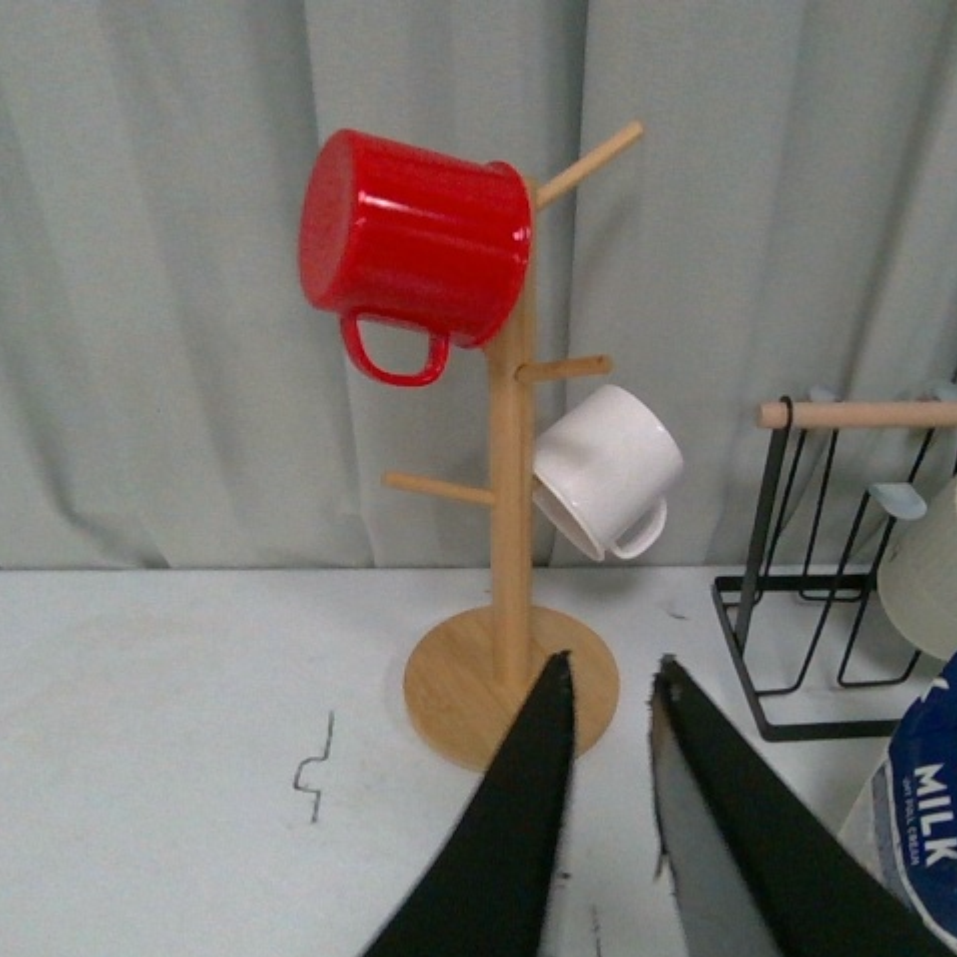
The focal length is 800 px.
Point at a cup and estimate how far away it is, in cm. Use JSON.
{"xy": [415, 235], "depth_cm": 28.5}
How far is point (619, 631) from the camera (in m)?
0.520
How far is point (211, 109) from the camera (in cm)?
37.0
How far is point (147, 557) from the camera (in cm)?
55.8
